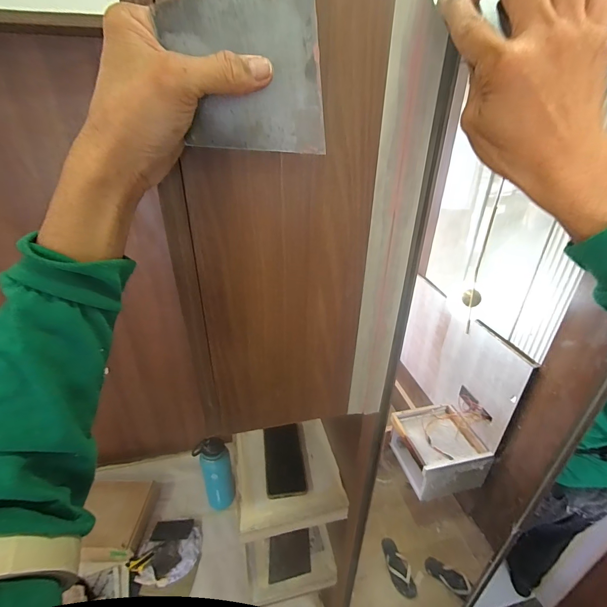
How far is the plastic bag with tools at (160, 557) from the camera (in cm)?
98.3
